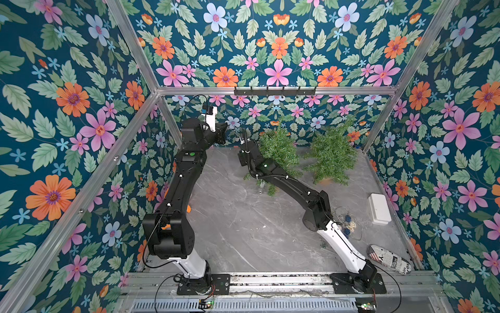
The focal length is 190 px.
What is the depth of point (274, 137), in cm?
76.7
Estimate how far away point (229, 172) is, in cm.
111.0
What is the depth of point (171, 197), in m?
0.486
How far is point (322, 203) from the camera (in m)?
0.636
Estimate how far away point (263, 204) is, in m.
0.987
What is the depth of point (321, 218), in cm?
65.6
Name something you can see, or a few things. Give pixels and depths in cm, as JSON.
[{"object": "black hook rail", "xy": [237, 92], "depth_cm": 93.3}]
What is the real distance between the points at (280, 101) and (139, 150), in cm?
72.1
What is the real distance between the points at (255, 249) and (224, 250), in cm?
14.0
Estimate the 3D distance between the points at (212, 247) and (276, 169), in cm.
46.6
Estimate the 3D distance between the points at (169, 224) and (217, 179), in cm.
64.3
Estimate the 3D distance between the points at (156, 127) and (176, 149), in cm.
23.8
